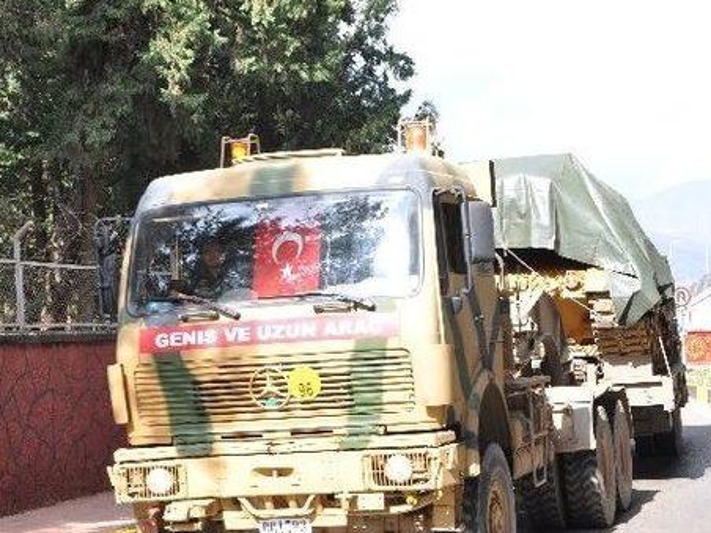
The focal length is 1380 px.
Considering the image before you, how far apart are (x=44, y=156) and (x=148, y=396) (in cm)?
1539

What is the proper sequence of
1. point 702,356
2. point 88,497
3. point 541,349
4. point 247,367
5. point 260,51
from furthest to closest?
point 702,356
point 260,51
point 88,497
point 541,349
point 247,367

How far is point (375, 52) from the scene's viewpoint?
28.7m

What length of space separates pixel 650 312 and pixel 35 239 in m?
9.37

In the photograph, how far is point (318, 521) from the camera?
24.7ft

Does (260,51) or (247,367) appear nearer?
(247,367)

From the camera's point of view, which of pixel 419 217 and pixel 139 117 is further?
pixel 139 117

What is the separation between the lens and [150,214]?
27.4 ft

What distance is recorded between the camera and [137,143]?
933 inches

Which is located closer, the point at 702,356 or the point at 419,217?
the point at 419,217

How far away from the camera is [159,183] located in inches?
337

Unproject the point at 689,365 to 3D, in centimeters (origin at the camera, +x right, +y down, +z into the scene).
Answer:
(983, 291, 4040)

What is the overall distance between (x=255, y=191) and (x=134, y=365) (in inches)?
48.8

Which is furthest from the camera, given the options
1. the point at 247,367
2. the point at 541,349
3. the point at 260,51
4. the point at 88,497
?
the point at 260,51

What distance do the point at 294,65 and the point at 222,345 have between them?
15.6 m

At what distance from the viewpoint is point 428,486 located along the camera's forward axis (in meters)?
7.29

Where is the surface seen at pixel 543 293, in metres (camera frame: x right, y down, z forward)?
(1.60, 0.23, 11.72)

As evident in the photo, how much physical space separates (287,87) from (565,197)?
11.5 metres

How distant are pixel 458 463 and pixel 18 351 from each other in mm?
7036

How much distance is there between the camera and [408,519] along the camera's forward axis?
25.3 ft

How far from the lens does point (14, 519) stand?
12.7 meters

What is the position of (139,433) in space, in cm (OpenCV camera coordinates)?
(-124, 95, 795)

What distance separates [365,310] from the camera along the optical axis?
7546 mm
